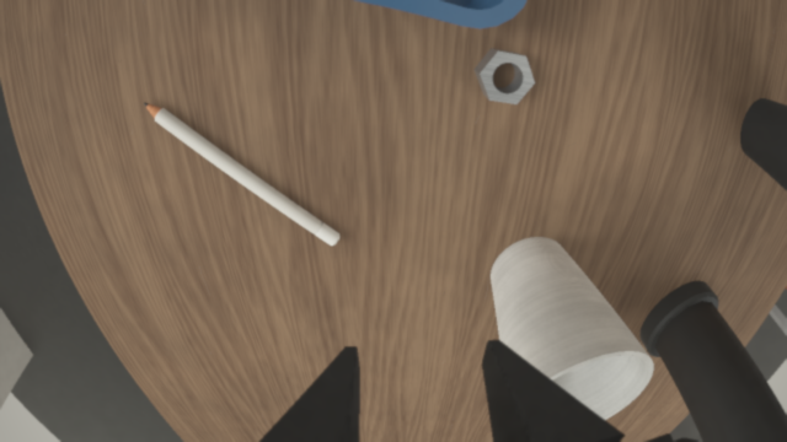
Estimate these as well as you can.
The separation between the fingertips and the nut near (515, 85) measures 5.6 in.
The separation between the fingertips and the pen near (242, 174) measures 5.9 in.
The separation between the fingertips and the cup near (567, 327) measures 3.6 in.
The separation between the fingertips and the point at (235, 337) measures 9.3 in.
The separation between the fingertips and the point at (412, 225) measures 5.1 in.
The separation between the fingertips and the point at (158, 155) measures 7.9 in.
